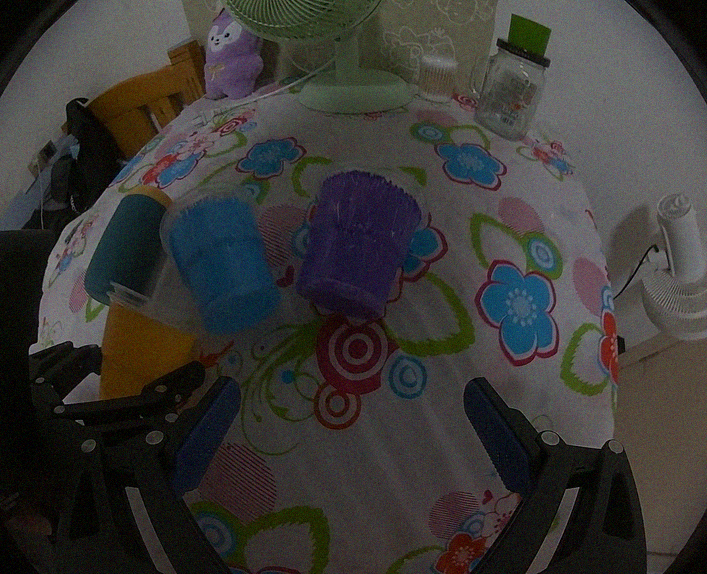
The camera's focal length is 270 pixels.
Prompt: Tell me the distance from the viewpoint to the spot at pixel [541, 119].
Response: Roughly 12.7in from the viewpoint.

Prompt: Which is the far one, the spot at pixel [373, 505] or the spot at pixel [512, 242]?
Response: The spot at pixel [512, 242] is deeper.

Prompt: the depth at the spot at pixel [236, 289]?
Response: 5.4in from the camera.

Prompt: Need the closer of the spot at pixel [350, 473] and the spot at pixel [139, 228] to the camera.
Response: The closer one is the spot at pixel [350, 473].

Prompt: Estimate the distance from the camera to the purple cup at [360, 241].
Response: Approximately 5.5in.

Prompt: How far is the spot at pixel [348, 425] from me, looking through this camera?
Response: It's about 6.0in away.

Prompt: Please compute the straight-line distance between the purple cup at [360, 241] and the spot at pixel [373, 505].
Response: That's roughly 6.1in.

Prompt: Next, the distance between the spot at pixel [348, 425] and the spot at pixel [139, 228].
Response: Close to 9.1in.

